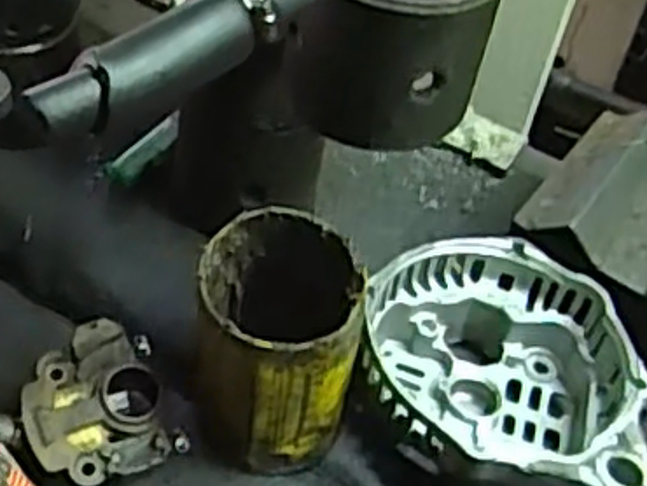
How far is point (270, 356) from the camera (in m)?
0.43
